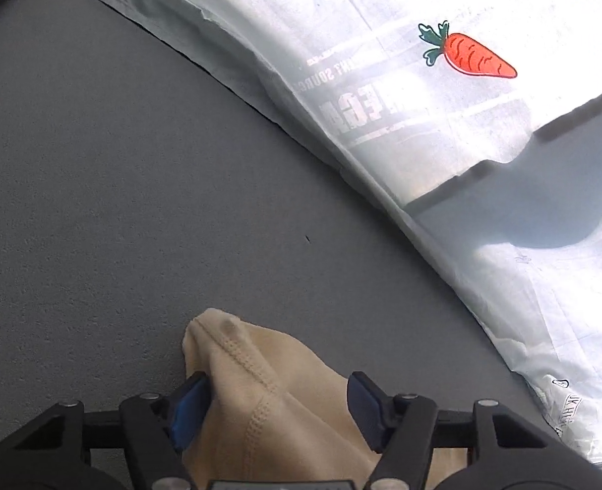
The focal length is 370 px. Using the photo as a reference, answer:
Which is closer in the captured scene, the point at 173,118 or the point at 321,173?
the point at 173,118

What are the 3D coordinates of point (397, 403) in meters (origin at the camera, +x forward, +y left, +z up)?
(0.101, -0.029, -0.046)

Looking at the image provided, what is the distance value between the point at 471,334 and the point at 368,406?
28.1cm

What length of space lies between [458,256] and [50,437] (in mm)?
340

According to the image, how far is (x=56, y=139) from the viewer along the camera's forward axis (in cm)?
15.8

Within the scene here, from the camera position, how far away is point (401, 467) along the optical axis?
0.206 feet

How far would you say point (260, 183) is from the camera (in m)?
0.24

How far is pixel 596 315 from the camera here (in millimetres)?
323

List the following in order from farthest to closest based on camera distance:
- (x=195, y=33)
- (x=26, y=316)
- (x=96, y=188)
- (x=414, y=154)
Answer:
(x=414, y=154), (x=195, y=33), (x=96, y=188), (x=26, y=316)

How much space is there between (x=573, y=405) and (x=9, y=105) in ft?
2.45

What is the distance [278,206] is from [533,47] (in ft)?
0.70

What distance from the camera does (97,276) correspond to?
0.15 m

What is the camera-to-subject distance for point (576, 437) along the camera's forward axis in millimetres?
491

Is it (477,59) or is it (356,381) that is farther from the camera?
(477,59)

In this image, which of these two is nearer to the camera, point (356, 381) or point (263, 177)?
point (356, 381)

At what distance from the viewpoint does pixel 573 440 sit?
493 millimetres

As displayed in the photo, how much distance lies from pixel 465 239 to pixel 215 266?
0.767 feet

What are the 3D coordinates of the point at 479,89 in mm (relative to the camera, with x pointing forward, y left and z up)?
(228, -127, 114)

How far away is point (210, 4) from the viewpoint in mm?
244

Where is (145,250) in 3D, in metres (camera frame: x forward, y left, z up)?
(0.168, 0.074, -0.001)

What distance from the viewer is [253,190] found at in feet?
0.76

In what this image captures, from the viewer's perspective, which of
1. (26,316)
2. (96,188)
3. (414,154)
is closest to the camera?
(26,316)

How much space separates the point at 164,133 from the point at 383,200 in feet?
0.56
